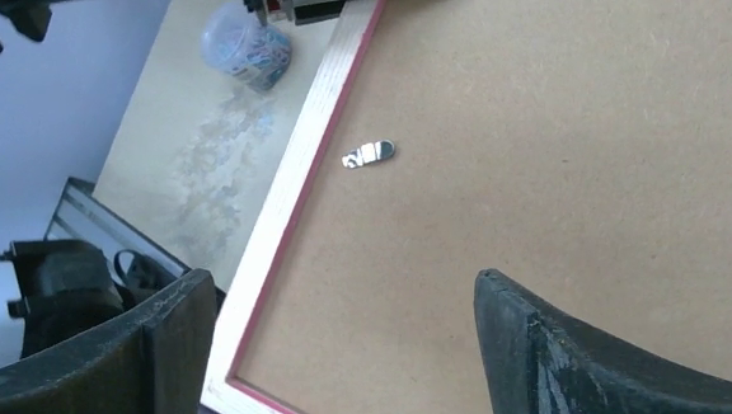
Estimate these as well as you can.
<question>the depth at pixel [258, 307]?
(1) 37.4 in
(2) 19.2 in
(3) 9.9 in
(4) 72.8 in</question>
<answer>3</answer>
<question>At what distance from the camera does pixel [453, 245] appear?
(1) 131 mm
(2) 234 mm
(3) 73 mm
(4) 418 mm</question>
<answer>2</answer>
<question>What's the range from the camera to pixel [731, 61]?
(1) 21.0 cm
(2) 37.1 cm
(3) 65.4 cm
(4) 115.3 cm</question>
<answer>1</answer>
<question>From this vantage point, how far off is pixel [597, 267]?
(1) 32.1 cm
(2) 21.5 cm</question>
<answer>2</answer>
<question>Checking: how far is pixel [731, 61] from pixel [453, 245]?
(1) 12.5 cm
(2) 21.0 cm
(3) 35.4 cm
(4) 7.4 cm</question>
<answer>1</answer>
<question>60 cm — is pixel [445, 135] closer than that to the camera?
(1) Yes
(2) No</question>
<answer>1</answer>
